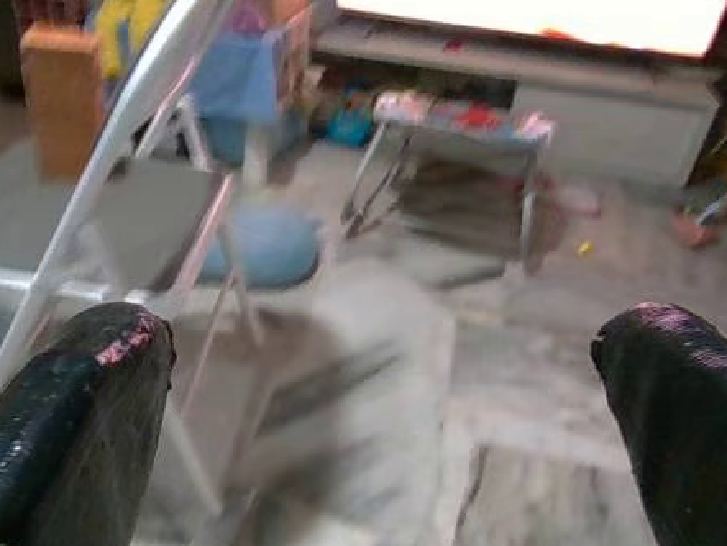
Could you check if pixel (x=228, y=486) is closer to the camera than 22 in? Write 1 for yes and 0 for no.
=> 0
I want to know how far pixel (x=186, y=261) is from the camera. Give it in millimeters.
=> It's roughly 863 mm from the lens.
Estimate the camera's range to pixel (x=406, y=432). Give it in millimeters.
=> Estimated at 1176 mm.
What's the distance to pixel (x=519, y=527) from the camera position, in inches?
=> The camera is 40.7 in from pixel (x=519, y=527).
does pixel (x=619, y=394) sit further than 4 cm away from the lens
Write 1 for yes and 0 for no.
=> 1
